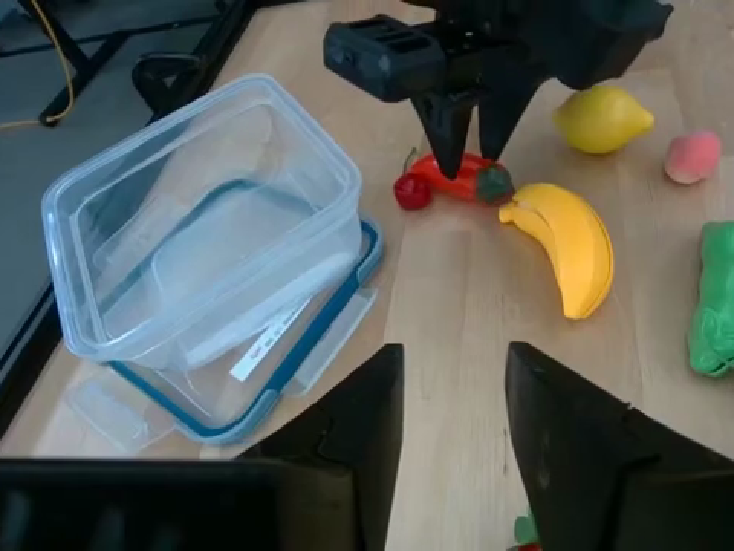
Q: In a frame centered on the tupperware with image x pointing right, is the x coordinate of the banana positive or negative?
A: positive
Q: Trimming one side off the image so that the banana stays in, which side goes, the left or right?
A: left
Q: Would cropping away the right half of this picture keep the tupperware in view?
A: yes
